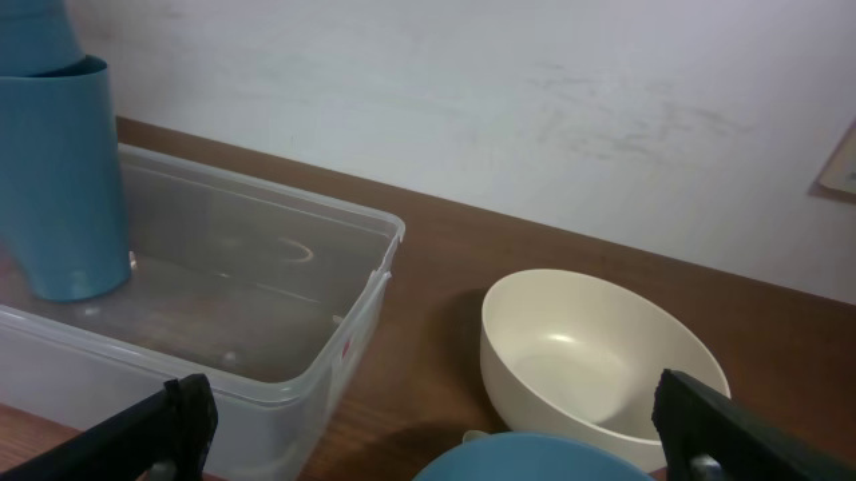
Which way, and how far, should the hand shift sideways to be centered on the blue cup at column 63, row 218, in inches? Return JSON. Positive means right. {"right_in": -9.7}
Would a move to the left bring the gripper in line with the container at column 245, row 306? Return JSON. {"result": true}
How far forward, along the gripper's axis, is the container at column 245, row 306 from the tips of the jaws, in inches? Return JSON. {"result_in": 9.3}
